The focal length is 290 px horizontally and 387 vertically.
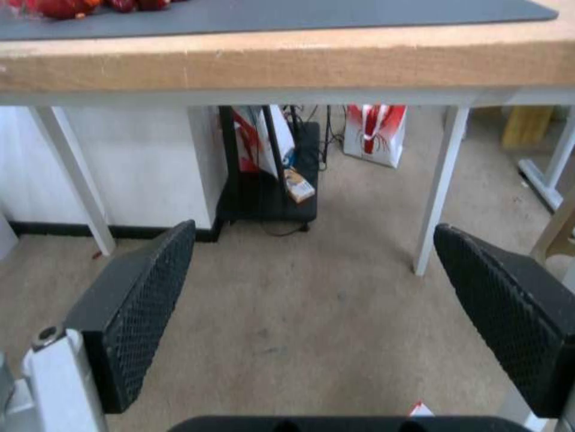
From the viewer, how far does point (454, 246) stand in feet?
0.347

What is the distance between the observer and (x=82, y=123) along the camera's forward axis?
0.980 metres

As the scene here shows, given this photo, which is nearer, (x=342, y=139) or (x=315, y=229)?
(x=315, y=229)

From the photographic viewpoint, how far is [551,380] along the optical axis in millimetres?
70

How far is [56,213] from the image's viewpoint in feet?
3.921

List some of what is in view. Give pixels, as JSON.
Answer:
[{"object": "bag", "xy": [421, 410]}]

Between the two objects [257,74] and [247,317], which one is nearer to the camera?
[257,74]

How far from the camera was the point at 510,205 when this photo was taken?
1.268 metres

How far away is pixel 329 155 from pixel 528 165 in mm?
944

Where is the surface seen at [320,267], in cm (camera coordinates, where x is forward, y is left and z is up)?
(107.4, -11.0, -13.8)

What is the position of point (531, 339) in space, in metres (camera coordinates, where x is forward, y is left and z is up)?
(0.075, -0.062, -0.024)

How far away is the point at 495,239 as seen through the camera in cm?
114.0

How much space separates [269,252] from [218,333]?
1.024ft

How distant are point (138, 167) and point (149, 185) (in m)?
0.062

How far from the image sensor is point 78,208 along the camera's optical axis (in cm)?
117.0

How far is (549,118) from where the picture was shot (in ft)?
5.237

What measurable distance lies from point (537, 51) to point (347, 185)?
1.236 meters

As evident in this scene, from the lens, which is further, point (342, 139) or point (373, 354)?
point (342, 139)
